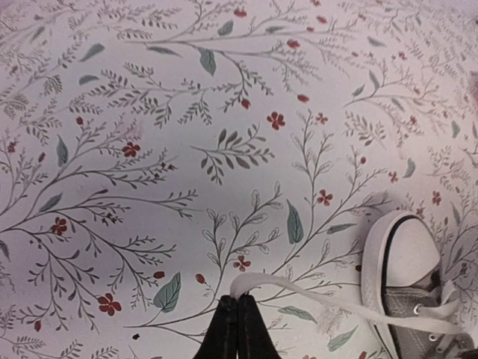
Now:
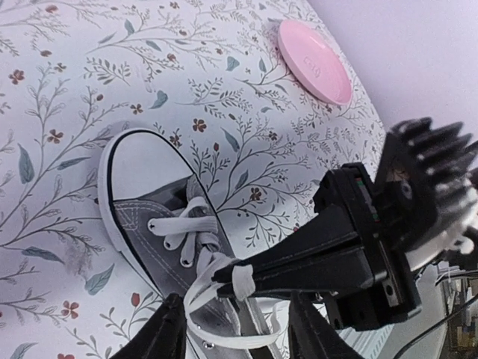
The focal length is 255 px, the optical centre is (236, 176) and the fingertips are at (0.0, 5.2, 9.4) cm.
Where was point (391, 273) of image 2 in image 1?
out of view
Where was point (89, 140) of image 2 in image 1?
[356, 206]
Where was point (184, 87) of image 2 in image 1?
[426, 156]
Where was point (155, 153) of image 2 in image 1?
[423, 242]
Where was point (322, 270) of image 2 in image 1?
out of view
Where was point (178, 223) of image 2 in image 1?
[441, 313]
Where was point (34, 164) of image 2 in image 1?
[304, 224]
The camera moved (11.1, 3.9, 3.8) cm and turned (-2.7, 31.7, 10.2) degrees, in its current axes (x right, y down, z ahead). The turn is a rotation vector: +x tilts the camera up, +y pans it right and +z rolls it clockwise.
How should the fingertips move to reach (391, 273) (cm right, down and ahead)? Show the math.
In image 1: out of view, so can't triangulate
Depth ~ 11.0 cm
Right of the camera ~ 8.1 cm
Down from the camera ~ 5.1 cm
Offset = (right, down, depth) - fingertips = (8.1, 5.1, 11.0) - (0.0, 5.2, 9.4) = (8.1, -0.1, 1.6) cm
Would the fingertips close on that exact spot? no
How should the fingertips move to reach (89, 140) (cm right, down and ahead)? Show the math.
In image 1: (356, 206)
Lens distortion: too large to triangulate
Depth ~ 19.4 cm
Right of the camera ~ -12.7 cm
Down from the camera ~ -3.1 cm
Offset = (right, down, depth) - fingertips = (-12.7, -3.1, 19.4) - (0.0, 5.2, 9.4) = (-12.7, -8.3, 10.0) cm
Would the fingertips close on that exact spot? no
